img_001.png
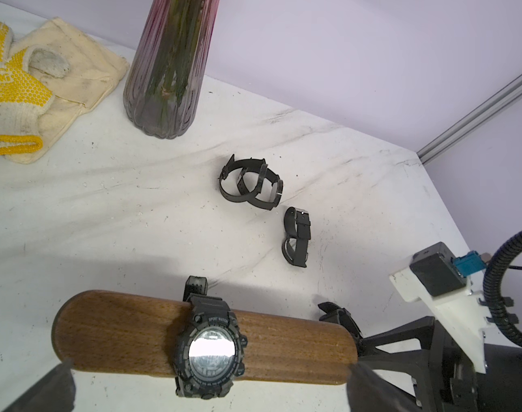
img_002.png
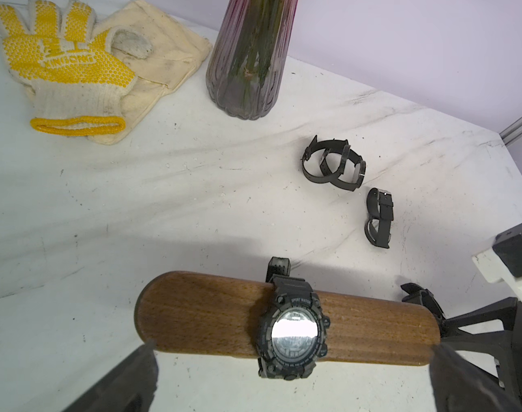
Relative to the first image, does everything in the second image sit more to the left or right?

Right.

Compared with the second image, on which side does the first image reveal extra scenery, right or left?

Right.

